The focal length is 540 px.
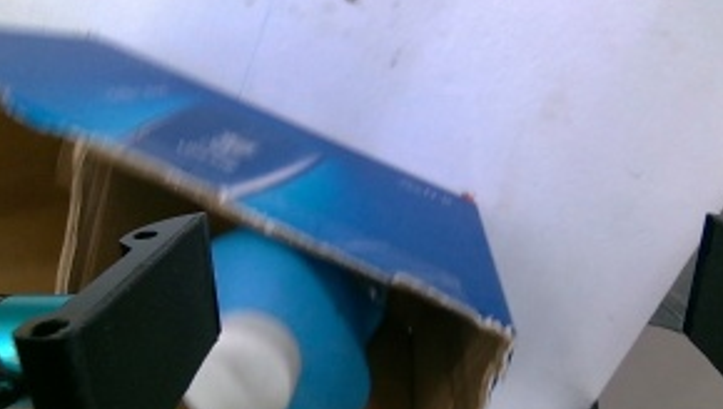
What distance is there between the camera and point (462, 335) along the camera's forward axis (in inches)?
9.53

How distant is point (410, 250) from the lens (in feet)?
0.67

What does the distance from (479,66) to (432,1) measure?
4.5cm

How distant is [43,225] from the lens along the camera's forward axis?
30.8 centimetres

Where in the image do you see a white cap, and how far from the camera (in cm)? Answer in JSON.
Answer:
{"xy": [245, 375], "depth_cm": 16.8}

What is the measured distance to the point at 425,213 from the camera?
264mm

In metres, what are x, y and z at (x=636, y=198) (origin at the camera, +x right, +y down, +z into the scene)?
(0.172, -0.004, 0.325)

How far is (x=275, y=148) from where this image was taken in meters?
0.26

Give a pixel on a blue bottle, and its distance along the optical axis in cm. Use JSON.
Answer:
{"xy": [300, 322], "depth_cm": 18.0}

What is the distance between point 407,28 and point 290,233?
0.18 metres

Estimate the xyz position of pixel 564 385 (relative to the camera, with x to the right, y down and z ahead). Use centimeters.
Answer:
(14.4, 12.8, 36.7)

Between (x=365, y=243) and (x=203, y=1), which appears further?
(x=203, y=1)

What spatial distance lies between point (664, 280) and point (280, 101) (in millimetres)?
271

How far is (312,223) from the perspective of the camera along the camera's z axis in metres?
0.19

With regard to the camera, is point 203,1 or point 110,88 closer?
point 110,88

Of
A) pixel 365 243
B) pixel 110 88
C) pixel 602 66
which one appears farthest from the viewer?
pixel 602 66

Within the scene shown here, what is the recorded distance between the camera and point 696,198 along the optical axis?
0.32 m

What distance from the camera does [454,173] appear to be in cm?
33.3

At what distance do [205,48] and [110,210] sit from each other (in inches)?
5.99
